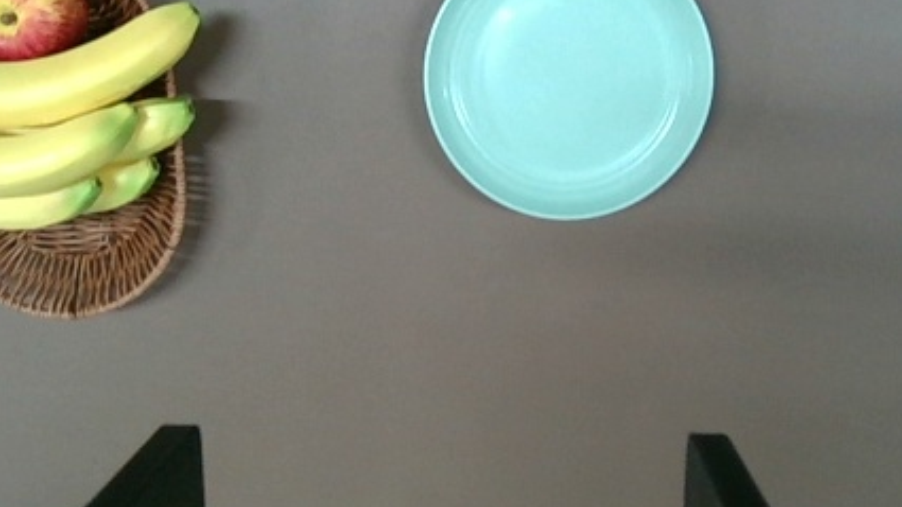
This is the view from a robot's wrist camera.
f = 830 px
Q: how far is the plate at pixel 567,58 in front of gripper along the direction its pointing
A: approx. 434mm
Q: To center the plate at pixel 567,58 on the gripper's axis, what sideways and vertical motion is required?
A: 60mm right; 103mm up
